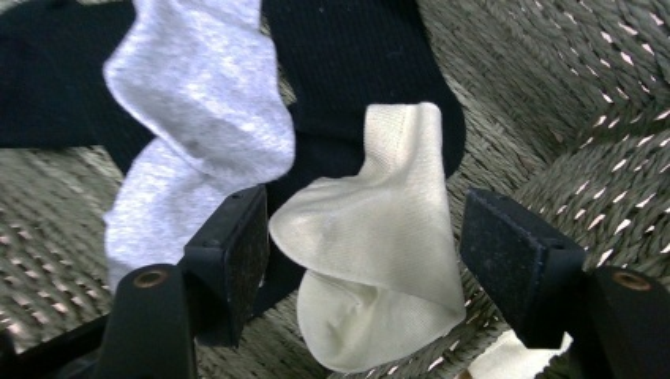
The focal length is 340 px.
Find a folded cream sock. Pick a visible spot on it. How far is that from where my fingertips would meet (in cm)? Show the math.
Where the fingertips would meet: pixel (361, 209), depth ~ 11.2 cm
Folded cream sock: pixel (383, 229), depth ~ 13.2 cm
Forward = object depth - fingertip depth = 13.2 - 11.2 = 2.0 cm
Right of the fingertips ~ 1.0 cm
Down from the fingertips ~ 0.9 cm
Total distance = sqrt(forward**2 + right**2 + down**2) = sqrt(2.0**2 + 1.0**2 + 0.9**2) = 2.4 cm
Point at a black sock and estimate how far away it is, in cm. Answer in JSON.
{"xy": [356, 54], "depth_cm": 16.8}
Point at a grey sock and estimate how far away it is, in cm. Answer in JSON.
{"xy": [196, 101], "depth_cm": 15.5}
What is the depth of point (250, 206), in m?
0.09
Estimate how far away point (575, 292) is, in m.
0.07
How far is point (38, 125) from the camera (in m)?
0.17
